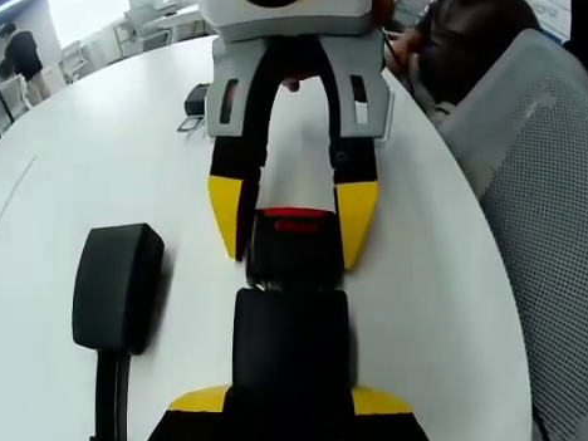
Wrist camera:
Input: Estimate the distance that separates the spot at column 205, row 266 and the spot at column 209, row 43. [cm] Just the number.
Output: 55.6
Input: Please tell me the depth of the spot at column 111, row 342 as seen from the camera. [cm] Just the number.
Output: 10.0
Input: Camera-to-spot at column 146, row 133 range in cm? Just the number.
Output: 24.3
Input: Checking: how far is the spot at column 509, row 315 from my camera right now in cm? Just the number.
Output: 13.0
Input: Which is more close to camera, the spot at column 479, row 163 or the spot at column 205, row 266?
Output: spot at column 205, row 266
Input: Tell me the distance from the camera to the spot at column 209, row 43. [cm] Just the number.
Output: 47.7
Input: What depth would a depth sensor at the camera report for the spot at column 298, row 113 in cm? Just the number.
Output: 25.1
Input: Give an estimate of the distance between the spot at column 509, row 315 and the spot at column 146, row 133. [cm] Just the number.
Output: 36.1
